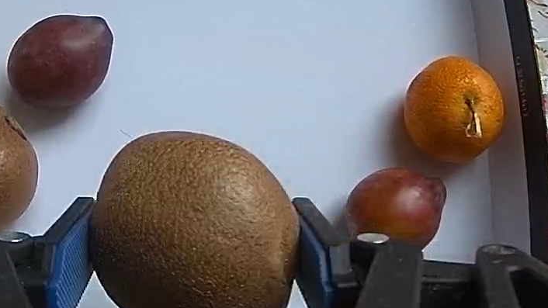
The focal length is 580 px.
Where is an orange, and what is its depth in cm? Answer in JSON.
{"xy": [452, 107], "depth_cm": 20.8}
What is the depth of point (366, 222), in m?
0.199
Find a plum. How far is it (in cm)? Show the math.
Location: (60, 62)
Opposite edges: (8, 57), (109, 64)
Apparent size = √((109 - 8)² + (64 - 57)²) = 101 px
True size ≈ 3.8 cm
Depth = focal length × true size / apparent size = 580 × 3.8 / 101 = 21.8 cm
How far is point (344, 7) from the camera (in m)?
0.256
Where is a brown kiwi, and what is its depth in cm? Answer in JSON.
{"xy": [193, 233], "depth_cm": 11.3}
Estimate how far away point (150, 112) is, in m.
0.232
